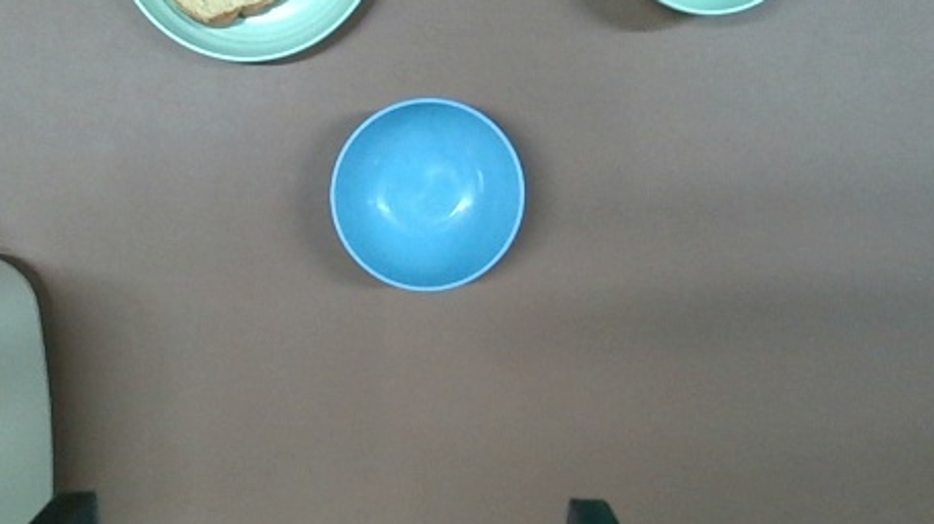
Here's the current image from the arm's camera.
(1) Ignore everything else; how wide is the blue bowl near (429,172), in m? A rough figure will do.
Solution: roughly 0.14 m
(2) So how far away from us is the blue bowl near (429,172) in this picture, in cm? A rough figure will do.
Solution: roughly 60 cm
